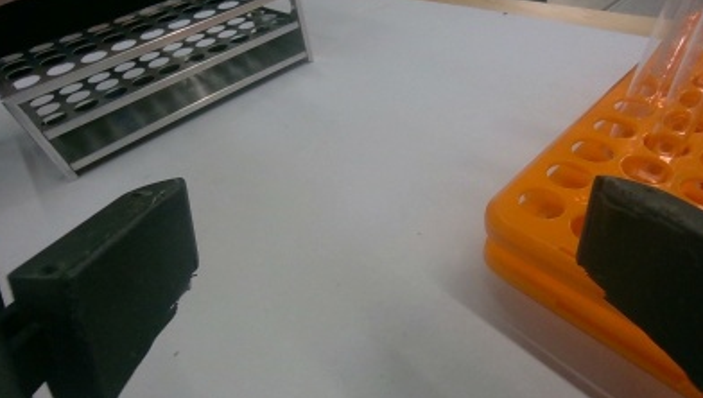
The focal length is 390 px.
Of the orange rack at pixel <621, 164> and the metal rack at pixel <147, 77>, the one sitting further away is the metal rack.
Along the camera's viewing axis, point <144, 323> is 2.7in out.
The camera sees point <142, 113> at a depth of 12.8in.
